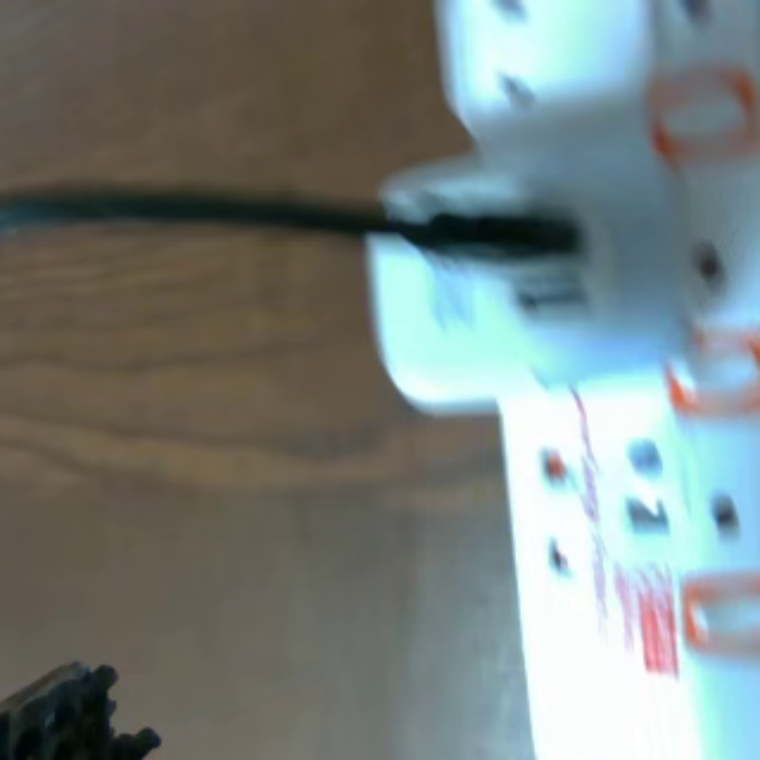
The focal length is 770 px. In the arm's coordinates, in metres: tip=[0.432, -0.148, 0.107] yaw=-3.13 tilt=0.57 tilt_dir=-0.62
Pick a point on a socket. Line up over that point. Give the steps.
Socket: pixel (647, 514)
Where the gripper would land: (658, 537)
Error right in the image ≈ -0.002 m
Error up in the image ≈ 0.005 m
Image right, in the arm's axes = (cos(yaw), sin(yaw)) = (cos(-3.13), sin(-3.13)) = (-1.000, -0.012)
Image up, in the arm's axes = (-sin(yaw), cos(yaw)) = (0.012, -1.000)
Move = error right * image right + error up * image up = -0.002 * (-1.000, -0.012) + 0.005 * (0.012, -1.000) = (0.002, -0.005) m
New position = tip + move = (0.432, -0.148) + (0.002, -0.005) = (0.434, -0.153) m
Length of the move = sqrt(0.002^2 + (-0.005)^2) = 0.005 m
Lined up already (within 0.02 m)? 0.005 < 0.02, so yes
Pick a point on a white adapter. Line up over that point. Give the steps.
White adapter: pixel (473, 312)
Where the gripper would land: (658, 537)
Error right in the image ≈ -0.031 m
Error up in the image ≈ 0.051 m
Image right, in the arm's axes = (cos(yaw), sin(yaw)) = (cos(-3.13), sin(-3.13)) = (-1.000, -0.012)
Image up, in the arm's axes = (-sin(yaw), cos(yaw)) = (0.012, -1.000)
Move = error right * image right + error up * image up = -0.031 * (-1.000, -0.012) + 0.051 * (0.012, -1.000) = (0.032, -0.051) m
New position = tip + move = (0.432, -0.148) + (0.032, -0.051) = (0.464, -0.199) m
Length of the move = sqrt(0.032^2 + (-0.051)^2) = 0.060 m
Lined up already (within 0.02 m)? 0.060 >= 0.02, so no
